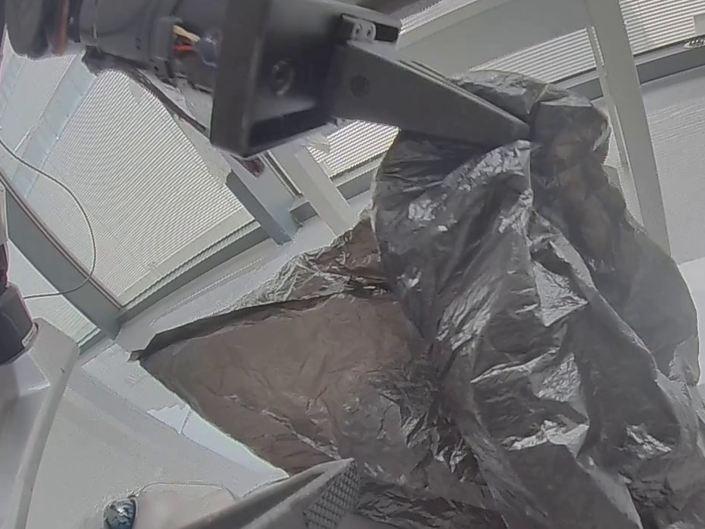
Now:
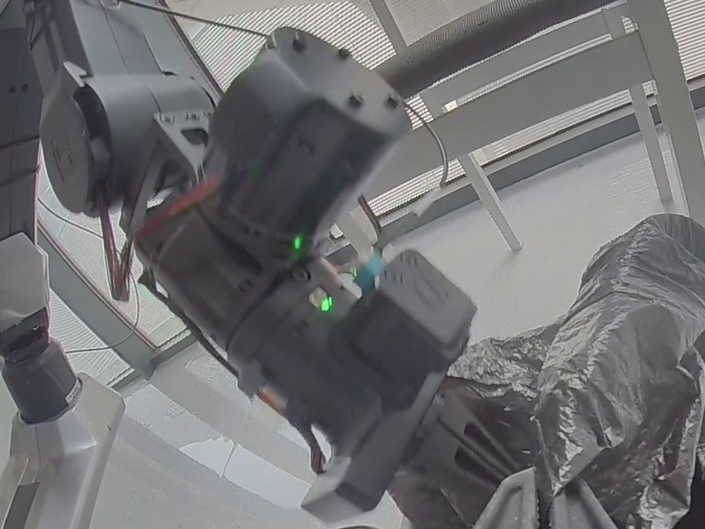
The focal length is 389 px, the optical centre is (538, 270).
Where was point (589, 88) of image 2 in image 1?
[528, 35]
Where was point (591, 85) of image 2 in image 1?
[530, 32]
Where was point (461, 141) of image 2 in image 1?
hidden
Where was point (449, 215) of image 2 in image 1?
hidden
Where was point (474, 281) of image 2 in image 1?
hidden
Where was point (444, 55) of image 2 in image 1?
out of view
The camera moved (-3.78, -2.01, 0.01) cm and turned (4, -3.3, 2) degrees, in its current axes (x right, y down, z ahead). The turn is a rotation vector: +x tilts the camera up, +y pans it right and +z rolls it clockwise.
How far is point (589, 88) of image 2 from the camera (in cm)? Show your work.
In image 1: (528, 35)
Lens distortion: too large to triangulate
Depth ≈ 28.8 cm
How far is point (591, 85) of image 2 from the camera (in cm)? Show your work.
In image 1: (530, 32)
Lens distortion: too large to triangulate
Depth ≈ 28.6 cm
